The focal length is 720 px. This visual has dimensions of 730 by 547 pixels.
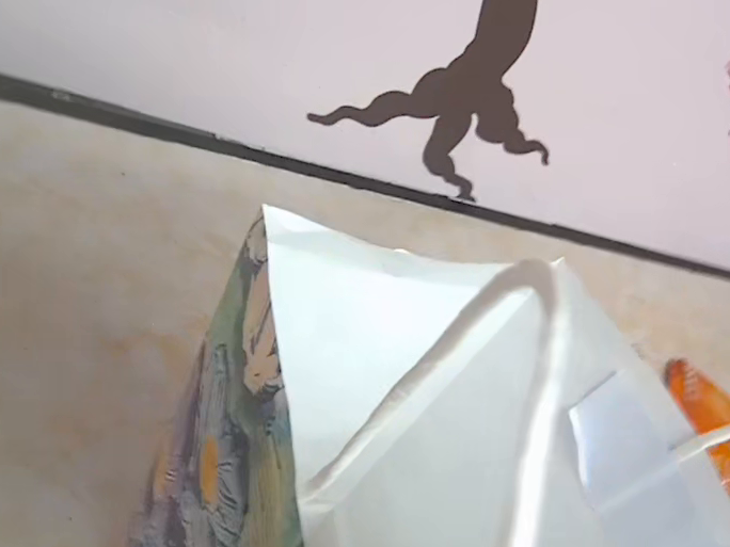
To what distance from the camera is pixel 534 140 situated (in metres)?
0.704

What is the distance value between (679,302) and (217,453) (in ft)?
2.259

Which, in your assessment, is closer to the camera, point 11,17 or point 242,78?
point 11,17

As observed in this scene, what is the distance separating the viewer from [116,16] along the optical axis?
0.556 meters

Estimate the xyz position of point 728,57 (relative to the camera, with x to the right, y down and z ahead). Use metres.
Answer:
(0.352, -0.195, 0.667)

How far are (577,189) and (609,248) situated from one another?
0.095m

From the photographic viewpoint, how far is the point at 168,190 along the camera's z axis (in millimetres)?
557

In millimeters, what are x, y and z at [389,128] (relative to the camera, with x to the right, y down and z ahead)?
(26, -126, 668)

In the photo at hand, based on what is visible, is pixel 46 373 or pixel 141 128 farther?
pixel 141 128

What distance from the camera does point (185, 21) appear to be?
1.860 feet

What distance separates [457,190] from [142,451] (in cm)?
41.7

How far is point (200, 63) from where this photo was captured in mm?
593

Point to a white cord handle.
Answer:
(520, 528)

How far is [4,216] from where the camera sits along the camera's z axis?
488 millimetres

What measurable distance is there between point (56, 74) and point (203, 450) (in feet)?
1.540

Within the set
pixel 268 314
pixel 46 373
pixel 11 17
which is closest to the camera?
pixel 268 314

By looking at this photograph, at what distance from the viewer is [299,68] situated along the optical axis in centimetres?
60.9

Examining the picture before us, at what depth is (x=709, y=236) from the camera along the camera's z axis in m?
0.850
